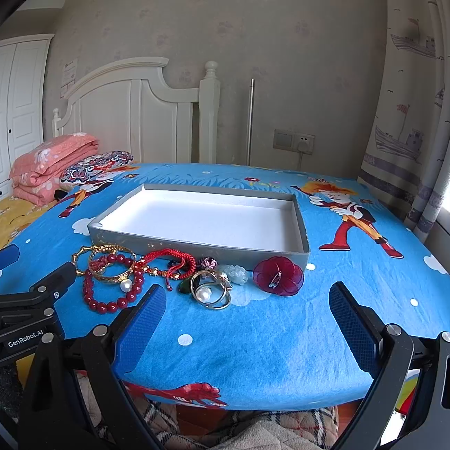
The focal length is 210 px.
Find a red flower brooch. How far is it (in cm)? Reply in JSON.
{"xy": [277, 275], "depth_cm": 19.5}
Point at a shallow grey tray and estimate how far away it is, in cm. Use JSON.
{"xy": [242, 227], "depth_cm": 31.2}
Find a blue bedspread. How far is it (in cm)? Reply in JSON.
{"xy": [271, 352], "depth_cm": 15.3}
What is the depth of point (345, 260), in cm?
26.3
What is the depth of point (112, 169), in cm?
54.3
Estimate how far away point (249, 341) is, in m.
0.161
